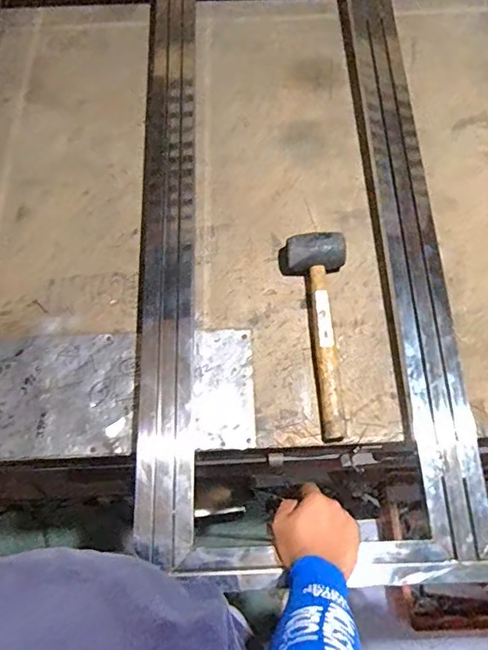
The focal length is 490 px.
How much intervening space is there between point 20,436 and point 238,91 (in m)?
0.768

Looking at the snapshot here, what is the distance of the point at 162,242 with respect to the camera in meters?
0.821

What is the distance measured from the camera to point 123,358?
785mm

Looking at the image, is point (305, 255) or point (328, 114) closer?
point (305, 255)

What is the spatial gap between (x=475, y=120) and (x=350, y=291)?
18.13 inches

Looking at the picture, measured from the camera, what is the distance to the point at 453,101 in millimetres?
975

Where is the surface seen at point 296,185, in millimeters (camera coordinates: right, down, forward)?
(100, -264, 931)

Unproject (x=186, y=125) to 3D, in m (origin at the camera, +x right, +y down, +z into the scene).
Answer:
(-0.098, -0.340, 0.843)

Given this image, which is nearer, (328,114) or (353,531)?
(353,531)

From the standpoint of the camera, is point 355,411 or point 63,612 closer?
point 63,612

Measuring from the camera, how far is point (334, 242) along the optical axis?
800 millimetres

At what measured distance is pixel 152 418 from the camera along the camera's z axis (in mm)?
711

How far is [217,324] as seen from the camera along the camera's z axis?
81.3cm

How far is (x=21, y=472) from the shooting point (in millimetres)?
1258

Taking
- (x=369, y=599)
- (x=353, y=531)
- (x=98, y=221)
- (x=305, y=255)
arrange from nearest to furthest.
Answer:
1. (x=353, y=531)
2. (x=305, y=255)
3. (x=98, y=221)
4. (x=369, y=599)

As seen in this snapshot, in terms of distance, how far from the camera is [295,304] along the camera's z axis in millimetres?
825

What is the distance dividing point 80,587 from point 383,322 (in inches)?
23.46

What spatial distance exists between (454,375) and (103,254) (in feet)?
2.008

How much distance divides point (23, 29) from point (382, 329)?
100.1 cm

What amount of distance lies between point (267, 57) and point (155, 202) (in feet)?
1.452

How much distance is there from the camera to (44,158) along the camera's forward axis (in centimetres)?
96.7

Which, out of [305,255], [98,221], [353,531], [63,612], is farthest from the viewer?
[98,221]

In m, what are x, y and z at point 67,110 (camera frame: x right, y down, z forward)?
(-0.360, -0.439, 1.019)
